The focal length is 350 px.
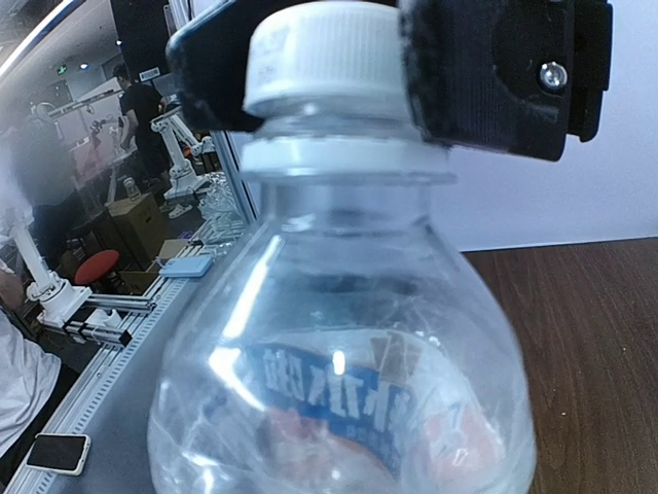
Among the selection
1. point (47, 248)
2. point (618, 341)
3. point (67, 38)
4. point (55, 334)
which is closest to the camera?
point (618, 341)

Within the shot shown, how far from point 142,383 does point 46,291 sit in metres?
0.482

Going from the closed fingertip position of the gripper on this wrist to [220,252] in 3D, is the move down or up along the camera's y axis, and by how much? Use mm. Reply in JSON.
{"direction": "up", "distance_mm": 35}

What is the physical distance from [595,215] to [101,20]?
4503 millimetres

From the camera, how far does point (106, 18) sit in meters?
2.740

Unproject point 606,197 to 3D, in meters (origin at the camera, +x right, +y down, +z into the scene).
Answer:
(0.570, -0.100, 0.572)

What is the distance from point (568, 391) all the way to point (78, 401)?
0.838 meters

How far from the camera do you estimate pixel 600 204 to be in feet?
1.913

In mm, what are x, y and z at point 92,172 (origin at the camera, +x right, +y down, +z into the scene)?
(-2096, -626, 2479)

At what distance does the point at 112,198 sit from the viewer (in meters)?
2.707

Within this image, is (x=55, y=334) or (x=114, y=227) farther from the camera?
(x=114, y=227)

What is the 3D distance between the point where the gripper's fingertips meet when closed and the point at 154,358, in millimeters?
630

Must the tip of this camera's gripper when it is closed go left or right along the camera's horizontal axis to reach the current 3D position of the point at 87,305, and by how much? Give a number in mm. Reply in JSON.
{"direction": "left", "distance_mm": 682}

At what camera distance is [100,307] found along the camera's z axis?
77.4 centimetres

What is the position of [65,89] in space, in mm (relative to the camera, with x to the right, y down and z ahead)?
(-2684, -1554, 2520)

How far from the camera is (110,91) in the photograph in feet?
8.876

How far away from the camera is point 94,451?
1.366 feet

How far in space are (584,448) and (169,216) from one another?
11.051ft

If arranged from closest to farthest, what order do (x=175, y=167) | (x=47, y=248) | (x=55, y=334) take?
(x=55, y=334), (x=175, y=167), (x=47, y=248)

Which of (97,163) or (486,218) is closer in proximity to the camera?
(486,218)

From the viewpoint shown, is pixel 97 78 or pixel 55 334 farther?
pixel 97 78

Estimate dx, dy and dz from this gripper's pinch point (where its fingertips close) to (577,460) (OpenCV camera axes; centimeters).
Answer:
(28.0, 19.5, 18.9)

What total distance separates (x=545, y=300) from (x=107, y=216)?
2916mm

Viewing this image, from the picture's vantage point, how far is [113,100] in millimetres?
2635

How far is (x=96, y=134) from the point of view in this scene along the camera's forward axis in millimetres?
2475

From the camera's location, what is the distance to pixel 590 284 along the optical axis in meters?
0.493

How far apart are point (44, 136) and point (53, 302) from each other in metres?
2.446
